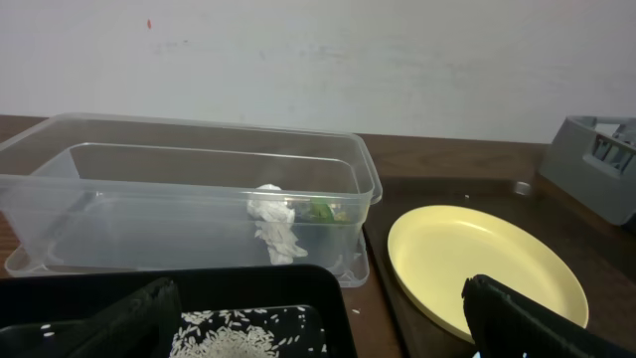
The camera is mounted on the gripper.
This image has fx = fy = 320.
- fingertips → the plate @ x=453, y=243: 313 mm
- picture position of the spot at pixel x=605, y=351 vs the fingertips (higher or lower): lower
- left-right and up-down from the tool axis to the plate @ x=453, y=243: right: 151 mm, then down: 154 mm
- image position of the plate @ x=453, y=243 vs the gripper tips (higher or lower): higher
